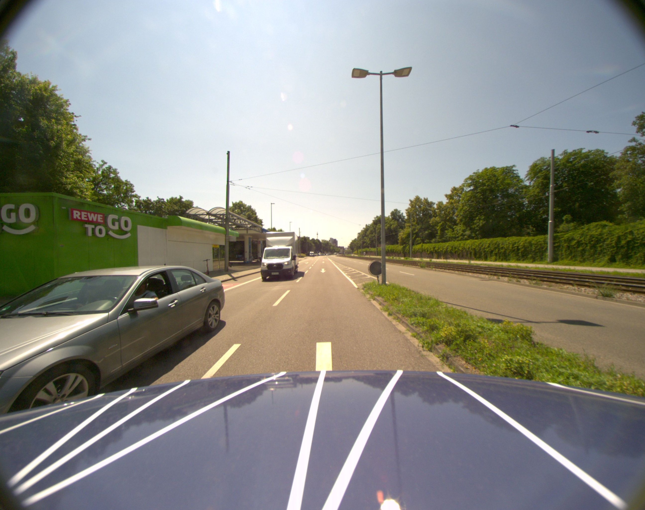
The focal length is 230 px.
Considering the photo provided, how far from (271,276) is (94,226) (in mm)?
8099

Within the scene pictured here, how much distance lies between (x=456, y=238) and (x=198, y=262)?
4437 cm

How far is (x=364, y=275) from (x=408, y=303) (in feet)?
32.2

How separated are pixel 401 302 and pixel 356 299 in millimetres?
1851

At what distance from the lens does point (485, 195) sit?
35007mm

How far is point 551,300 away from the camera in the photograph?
7.55m

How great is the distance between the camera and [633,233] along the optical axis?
15526 mm

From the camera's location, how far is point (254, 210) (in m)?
64.3

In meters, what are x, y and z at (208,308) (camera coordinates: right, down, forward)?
(-2.34, 1.05, 4.62)

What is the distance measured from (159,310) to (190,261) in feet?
50.1

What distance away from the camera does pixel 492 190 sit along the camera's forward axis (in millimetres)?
34618

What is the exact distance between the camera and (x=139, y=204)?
43.0 meters

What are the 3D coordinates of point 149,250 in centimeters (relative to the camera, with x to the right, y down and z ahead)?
(-967, -39, 1256)

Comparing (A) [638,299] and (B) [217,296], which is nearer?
(B) [217,296]

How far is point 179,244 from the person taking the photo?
1552 centimetres

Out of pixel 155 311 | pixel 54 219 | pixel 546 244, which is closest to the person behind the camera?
pixel 155 311

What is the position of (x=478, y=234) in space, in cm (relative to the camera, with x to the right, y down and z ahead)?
(2336, -349, 3422)

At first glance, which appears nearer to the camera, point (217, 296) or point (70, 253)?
point (217, 296)

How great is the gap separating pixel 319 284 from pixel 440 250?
35232mm

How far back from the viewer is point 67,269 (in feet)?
28.0

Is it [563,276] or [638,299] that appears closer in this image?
[638,299]

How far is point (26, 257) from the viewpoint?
8.08 meters

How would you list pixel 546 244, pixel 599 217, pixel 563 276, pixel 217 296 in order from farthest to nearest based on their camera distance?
pixel 599 217, pixel 546 244, pixel 563 276, pixel 217 296
